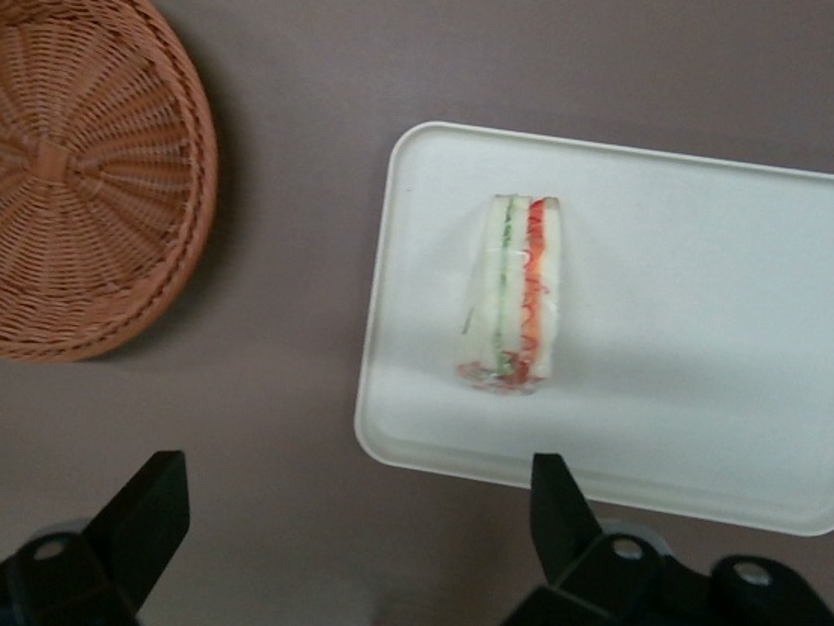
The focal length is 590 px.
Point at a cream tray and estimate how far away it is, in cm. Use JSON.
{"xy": [703, 357], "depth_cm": 43.5}
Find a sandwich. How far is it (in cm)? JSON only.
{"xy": [517, 292], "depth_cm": 37.2}
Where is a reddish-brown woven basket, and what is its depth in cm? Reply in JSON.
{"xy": [51, 154], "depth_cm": 44.6}
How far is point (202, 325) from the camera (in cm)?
46.9
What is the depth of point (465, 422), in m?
0.457
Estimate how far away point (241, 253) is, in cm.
45.9
